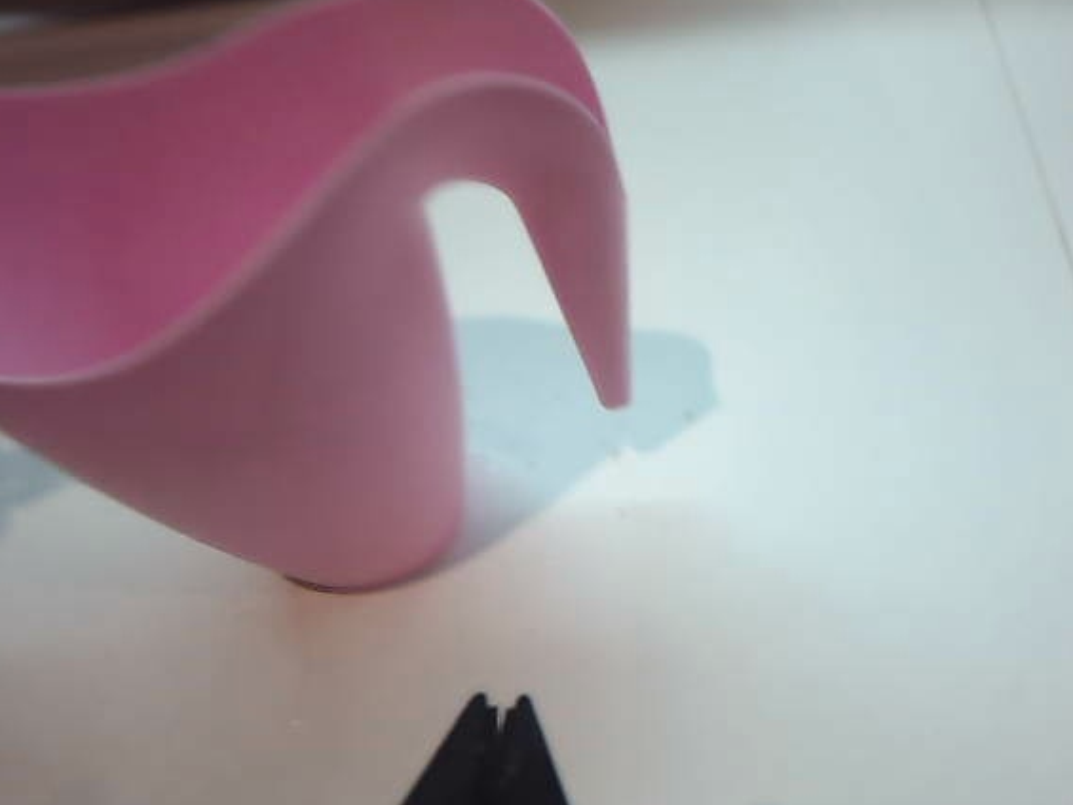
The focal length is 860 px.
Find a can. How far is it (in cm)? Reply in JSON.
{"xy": [289, 325], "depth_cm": 21.1}
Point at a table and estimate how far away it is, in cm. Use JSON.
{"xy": [880, 513], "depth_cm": 34.9}
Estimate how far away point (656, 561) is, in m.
0.354
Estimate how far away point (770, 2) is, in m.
0.545
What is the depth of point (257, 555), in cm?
30.6
